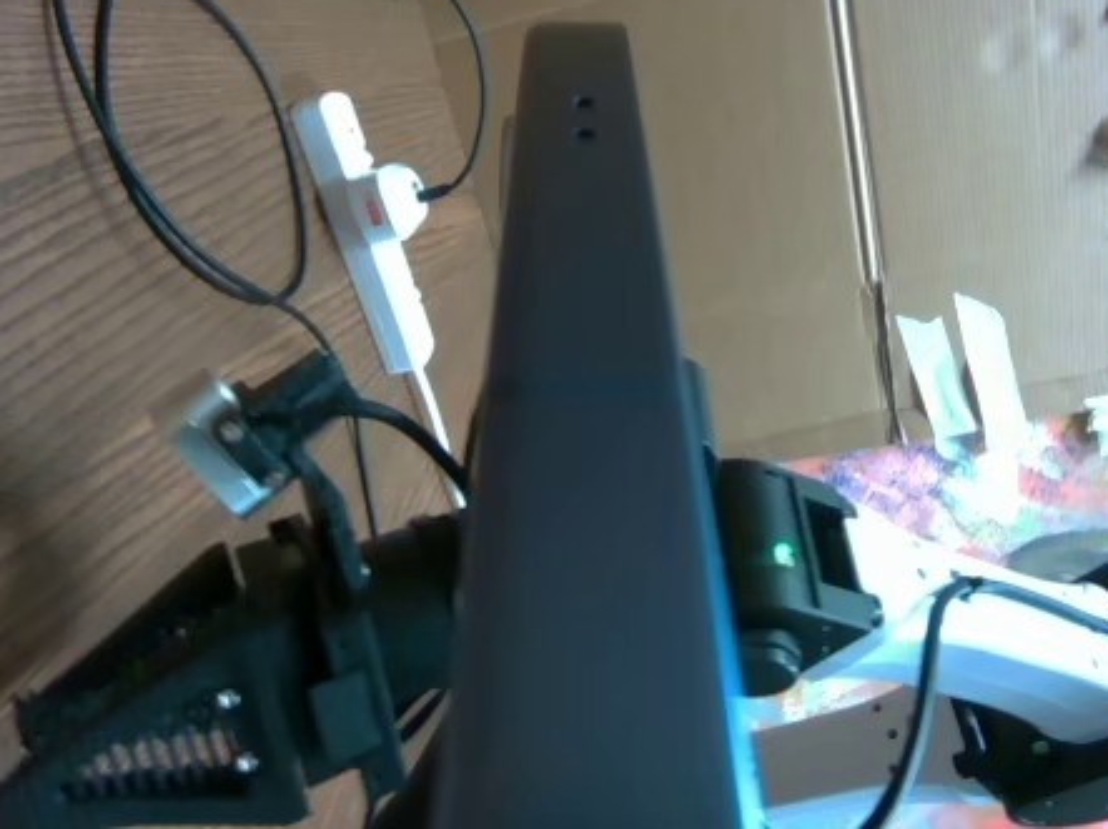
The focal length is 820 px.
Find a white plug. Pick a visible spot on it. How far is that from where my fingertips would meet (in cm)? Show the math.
Where the fingertips would meet: pixel (575, 667), depth: about 9.5 cm
White plug: pixel (372, 194), depth: about 55.7 cm
Ahead = object depth - fingertip depth = 55.7 - 9.5 = 46.2 cm
Right of the fingertips: about -14.4 cm
Down from the fingertips: about -16.1 cm
Total distance = sqrt(ahead^2 + right^2 + down^2) = sqrt(46.2^2 + (-14.4)^2 + (-16.1)^2) = 51.0 cm
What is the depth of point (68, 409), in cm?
32.2
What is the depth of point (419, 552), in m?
0.279
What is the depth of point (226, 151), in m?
0.468
